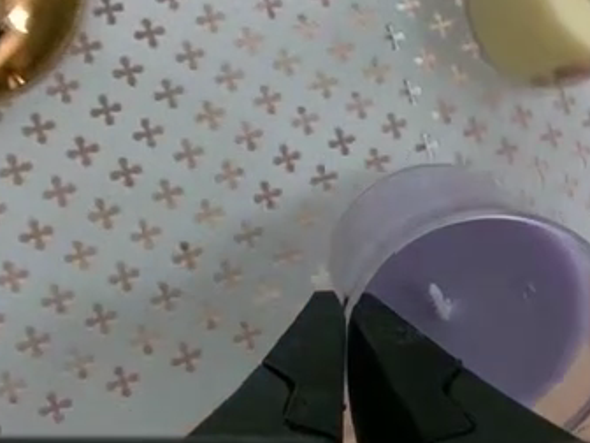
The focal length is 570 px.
> What's the camera's distance to the white stand @ x=162, y=222? Round it.
15 cm
> Checking: how far is the point at x=120, y=361 from my camera right now? Round it.
14 cm
> For this image, is the purple candle jar @ x=480, y=290 less than 5 cm away from the camera?
no
> Assess if the point at x=262, y=181 is at a larger distance from the camera than the point at x=497, y=415.
yes
> I'd like to know how much farther the point at x=323, y=58 is than the point at x=7, y=424 from where the camera is. Round it.
3 cm
> If I'm looking through this camera, how far away is the point at x=425, y=32? Round it.
17 cm
> Give the depth of the point at x=450, y=48 relative to the camera. Round it.
18 cm
> Estimate, in the real 3D scene, the distance from the white stand @ x=162, y=222 to the purple candle jar @ x=480, y=290. Round it.
8 cm
